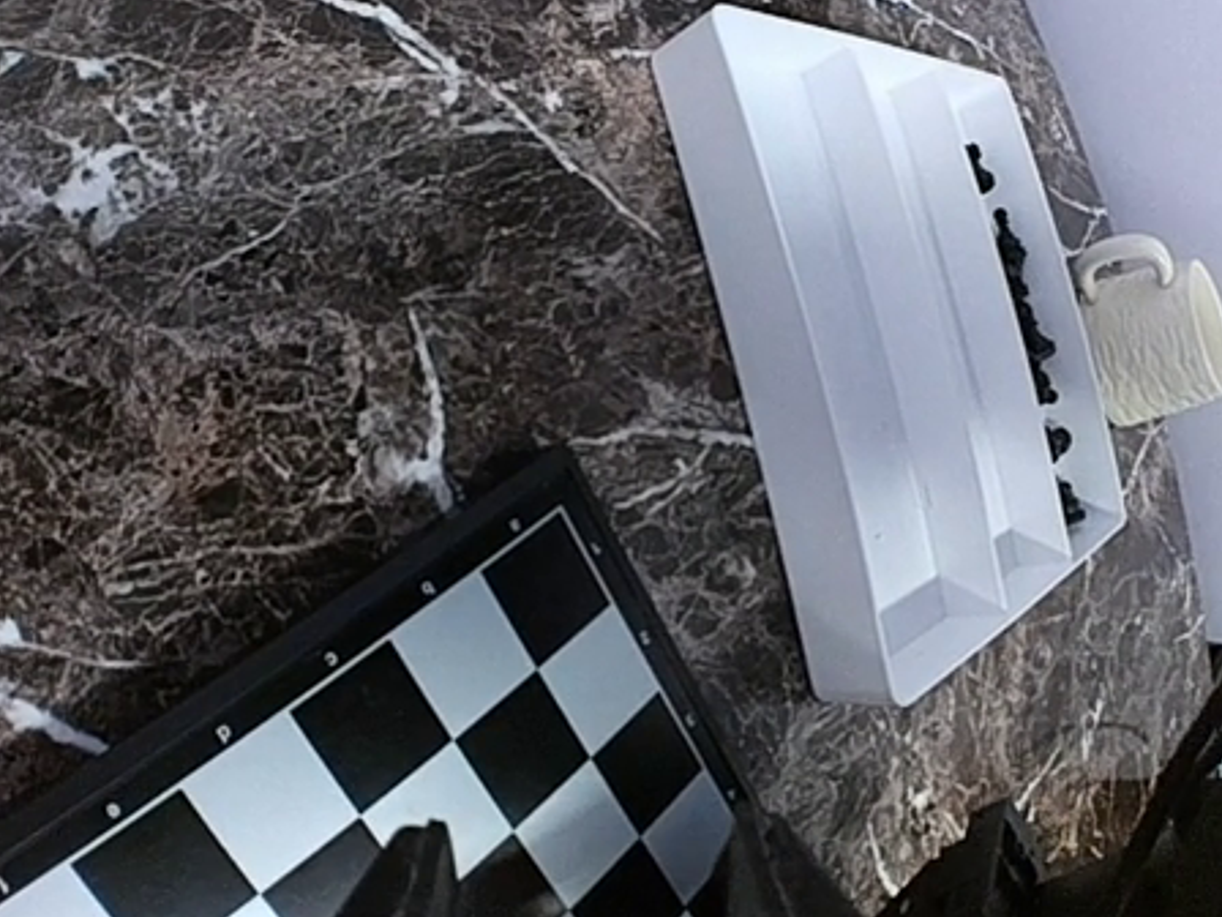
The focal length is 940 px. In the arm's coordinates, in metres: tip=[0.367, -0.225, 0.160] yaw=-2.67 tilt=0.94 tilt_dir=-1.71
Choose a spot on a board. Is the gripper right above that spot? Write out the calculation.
Board: at (495, 689)
Where the gripper would land: (238, 748)
Gap right in the image: about 0.069 m
Gap up in the image: about 0.014 m
Image right, in the arm's axes = (cos(yaw), sin(yaw)) = (cos(-2.67), sin(-2.67)) = (-0.891, -0.454)
Image up, in the arm's axes = (-sin(yaw), cos(yaw)) = (0.454, -0.891)
Move = gap right * image right + gap up * image up = 0.069 * (-0.891, -0.454) + 0.014 * (0.454, -0.891) = (-0.055, -0.044) m
Goal = tip + move = (0.367, -0.225) + (-0.055, -0.044) = (0.312, -0.269) m
Length of the move = sqrt((-0.055)^2 + (-0.044)^2) = 0.070 m
Lined up (within 0.02 m)? 0.070 >= 0.02, so no
